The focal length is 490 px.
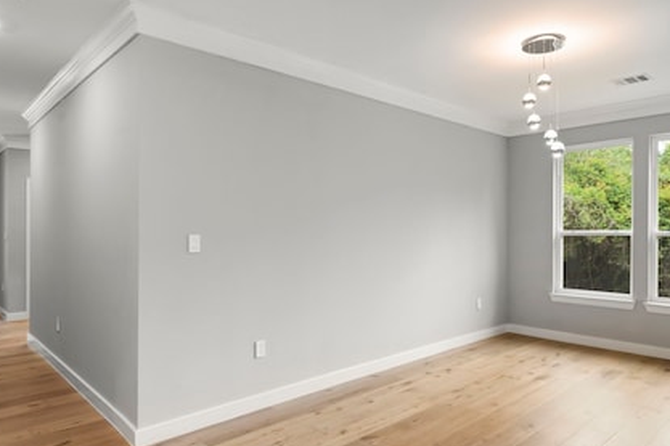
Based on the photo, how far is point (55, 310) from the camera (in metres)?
4.68

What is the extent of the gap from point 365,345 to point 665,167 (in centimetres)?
364

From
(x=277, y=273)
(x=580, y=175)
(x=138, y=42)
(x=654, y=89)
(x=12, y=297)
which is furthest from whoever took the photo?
(x=12, y=297)

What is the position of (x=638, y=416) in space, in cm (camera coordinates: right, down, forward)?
(217, 138, 331)

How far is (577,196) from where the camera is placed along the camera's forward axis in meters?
5.60

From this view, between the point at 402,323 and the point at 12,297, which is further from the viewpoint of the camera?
the point at 12,297

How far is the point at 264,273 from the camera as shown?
11.9ft

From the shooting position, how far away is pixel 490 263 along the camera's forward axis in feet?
19.2

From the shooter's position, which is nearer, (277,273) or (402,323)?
(277,273)

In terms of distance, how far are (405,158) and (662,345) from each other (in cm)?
329

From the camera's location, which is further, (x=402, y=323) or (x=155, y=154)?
(x=402, y=323)

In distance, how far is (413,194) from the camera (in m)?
4.87

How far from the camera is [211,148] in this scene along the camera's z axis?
11.1ft

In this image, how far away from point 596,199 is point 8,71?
5.98m

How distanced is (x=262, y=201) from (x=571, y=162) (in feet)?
13.0

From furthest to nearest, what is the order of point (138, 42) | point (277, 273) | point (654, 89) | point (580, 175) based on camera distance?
point (580, 175)
point (654, 89)
point (277, 273)
point (138, 42)

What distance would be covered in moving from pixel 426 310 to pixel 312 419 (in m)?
2.04

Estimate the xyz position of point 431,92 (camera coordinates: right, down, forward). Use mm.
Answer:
(967, -1293, 4796)

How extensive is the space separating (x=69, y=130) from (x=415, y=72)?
3.00 m

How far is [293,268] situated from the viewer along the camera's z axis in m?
3.81

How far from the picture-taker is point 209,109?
337 centimetres

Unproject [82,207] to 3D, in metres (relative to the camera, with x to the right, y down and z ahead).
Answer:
(-1.98, -0.12, 3.96)

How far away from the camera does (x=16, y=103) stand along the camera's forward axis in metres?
5.51
